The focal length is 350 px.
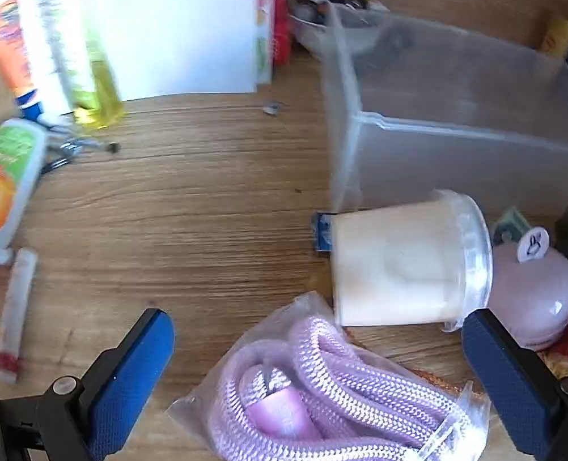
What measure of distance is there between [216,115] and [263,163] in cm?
7.0

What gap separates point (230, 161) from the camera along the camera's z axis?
0.244 meters

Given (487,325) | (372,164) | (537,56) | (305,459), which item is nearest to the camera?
(487,325)

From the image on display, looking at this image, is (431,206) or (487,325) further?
(431,206)

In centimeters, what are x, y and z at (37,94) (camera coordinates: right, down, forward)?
(-23.3, -12.2, 24.6)

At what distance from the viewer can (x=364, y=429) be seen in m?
0.123

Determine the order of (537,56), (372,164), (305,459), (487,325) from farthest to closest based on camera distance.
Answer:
(537,56) > (372,164) > (305,459) > (487,325)

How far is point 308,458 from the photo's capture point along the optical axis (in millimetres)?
113

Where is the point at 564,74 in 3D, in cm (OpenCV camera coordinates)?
(28.0, -15.7, 23.9)

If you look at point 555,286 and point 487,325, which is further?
point 555,286

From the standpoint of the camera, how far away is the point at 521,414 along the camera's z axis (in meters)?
0.060

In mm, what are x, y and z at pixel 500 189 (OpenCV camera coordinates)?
(138, -26, 191)

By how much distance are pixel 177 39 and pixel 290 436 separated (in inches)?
11.15

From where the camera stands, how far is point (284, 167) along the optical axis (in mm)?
241

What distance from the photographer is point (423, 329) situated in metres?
0.176

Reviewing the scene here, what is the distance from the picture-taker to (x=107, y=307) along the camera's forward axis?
0.583 feet

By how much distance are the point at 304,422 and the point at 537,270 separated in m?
0.129

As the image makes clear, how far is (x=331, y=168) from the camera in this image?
242mm

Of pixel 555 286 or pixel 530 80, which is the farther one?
pixel 530 80

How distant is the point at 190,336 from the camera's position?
0.565ft

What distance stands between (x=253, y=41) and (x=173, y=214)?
15.6cm

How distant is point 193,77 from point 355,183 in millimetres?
182

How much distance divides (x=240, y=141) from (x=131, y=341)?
19.4cm
